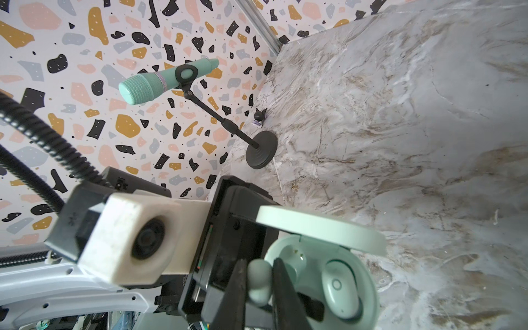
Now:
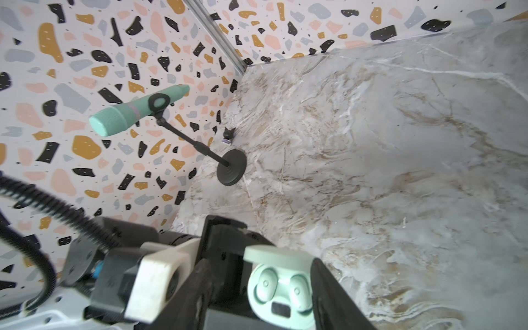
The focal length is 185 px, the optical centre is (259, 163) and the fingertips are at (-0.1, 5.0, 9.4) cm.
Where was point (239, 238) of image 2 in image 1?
[257, 200]
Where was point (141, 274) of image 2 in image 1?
[106, 213]
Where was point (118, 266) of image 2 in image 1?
[85, 200]
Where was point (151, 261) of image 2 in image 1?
[119, 199]
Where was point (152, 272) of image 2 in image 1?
[118, 212]
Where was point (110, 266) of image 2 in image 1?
[76, 199]
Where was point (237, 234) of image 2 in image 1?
[254, 196]
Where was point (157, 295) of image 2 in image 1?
[118, 244]
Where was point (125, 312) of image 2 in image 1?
[78, 261]
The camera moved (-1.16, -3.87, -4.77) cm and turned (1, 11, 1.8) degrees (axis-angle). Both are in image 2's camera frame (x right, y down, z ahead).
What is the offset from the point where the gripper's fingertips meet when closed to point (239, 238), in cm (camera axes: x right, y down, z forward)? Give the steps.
Same point in image 1: (257, 200)
Lens distortion: small, but non-square pixels can throw off triangulation
Depth by eye: about 17.3 cm
Right of the camera: about -1.9 cm
Down from the camera: about 6.6 cm
From the fingertips = (right, down, depth) - fingertips = (-1.9, 6.6, 17.3) - (-0.1, 5.0, 9.4) = (-1.8, 1.6, 7.9) cm
Is that point where the fingertips would close? no
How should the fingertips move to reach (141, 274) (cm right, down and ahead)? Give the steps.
Same point in image 1: (106, 213)
Lens distortion: small
Corrected for the turn = (106, 213) rotated by (-1, -11, -1.8) degrees = (35, 234)
Disparity in x = 35 - 141 = -106 px
Pixels from centre = 35 - 259 = -224 px
Depth = (focal length * move right - pixels from centre * move ahead) / disparity = (185 * (-1.16) - (-224) * (-4.77)) / (-106) = (-214.6 - 1068.48) / (-106) = -1283.08 / (-106) = 12.1 cm
Right of the camera: about -7.7 cm
Down from the camera: about 6.8 cm
From the fingertips = (right, down, depth) - fingertips = (-7.7, 6.8, 12.1) - (-0.1, 5.0, 9.4) = (-7.6, 1.8, 2.7) cm
Is that point where the fingertips would close? no
